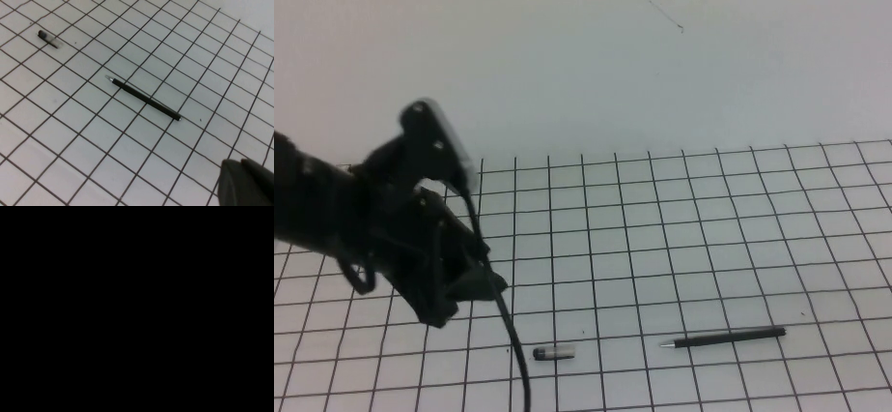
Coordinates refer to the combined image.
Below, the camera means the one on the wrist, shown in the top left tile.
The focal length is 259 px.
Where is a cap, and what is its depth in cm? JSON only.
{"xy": [48, 38], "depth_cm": 45.2}
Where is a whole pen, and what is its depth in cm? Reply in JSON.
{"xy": [144, 97], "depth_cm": 42.2}
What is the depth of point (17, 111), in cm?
37.7
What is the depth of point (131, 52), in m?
0.47
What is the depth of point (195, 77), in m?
0.47
